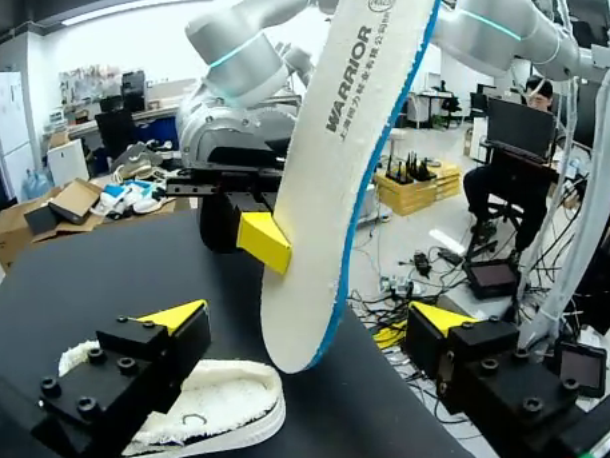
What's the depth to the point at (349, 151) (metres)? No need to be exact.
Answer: 0.11 metres.
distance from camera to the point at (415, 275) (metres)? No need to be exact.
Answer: 1.54 metres.
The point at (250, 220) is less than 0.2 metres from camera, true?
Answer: Yes.
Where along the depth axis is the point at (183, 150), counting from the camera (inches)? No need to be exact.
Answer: 11 inches.
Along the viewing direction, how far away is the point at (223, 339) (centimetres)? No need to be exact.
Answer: 32 centimetres.
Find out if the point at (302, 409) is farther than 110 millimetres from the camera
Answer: Yes.
